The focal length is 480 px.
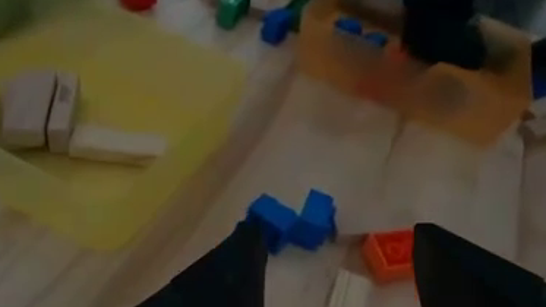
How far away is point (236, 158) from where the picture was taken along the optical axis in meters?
0.417

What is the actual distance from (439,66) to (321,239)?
225mm

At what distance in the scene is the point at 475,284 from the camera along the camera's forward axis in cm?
7.4

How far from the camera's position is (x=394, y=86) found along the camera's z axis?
0.496m

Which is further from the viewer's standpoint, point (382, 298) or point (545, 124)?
point (545, 124)

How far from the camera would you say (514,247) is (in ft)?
1.318

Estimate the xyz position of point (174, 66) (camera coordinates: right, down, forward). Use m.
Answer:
(-0.088, -0.078, 0.435)

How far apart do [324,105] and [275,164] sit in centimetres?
11.0

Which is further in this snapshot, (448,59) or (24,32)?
(24,32)

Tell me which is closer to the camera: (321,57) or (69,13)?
(69,13)

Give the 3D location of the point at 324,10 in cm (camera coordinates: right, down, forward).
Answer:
(6.4, -17.5, 58.3)

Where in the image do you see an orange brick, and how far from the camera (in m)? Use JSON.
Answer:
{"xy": [388, 253], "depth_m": 0.345}

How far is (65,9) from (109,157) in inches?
6.76

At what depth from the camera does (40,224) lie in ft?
1.093

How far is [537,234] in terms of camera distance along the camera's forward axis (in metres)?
0.420

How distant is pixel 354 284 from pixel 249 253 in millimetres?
261

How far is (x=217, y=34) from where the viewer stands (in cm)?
55.8

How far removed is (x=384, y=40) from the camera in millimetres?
561
